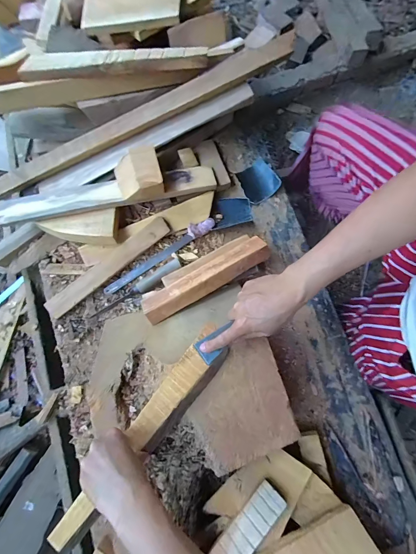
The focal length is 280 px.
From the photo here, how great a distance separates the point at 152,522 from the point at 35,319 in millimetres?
593

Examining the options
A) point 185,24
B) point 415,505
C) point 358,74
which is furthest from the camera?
point 358,74

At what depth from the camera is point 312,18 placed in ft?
5.108

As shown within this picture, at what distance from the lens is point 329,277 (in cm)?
34.6

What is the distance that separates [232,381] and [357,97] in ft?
5.516

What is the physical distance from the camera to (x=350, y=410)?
59.3 cm

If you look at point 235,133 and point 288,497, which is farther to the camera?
point 235,133

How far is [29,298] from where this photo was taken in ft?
2.493

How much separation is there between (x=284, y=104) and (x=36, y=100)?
1227 millimetres

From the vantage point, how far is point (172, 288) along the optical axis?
0.592 m

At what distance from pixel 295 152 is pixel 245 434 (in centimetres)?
135.8

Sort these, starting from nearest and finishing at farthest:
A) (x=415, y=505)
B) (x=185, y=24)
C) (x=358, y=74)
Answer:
1. (x=415, y=505)
2. (x=185, y=24)
3. (x=358, y=74)

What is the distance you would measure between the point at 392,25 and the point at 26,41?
1.816 metres

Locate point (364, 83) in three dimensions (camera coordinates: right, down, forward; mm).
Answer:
(822, -1020, 1506)

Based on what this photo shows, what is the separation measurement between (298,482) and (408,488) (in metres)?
0.242

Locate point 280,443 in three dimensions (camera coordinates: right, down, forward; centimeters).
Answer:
(11.2, 26.1, 44.5)

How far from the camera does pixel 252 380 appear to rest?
18.19 inches

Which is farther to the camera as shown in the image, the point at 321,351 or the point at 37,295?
the point at 37,295

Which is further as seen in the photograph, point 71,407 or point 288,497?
point 71,407

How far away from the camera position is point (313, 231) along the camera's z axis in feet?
4.519

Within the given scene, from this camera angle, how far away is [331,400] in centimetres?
60.3

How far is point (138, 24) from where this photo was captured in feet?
2.210

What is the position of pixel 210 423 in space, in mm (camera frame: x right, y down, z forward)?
(3, 234, 455)
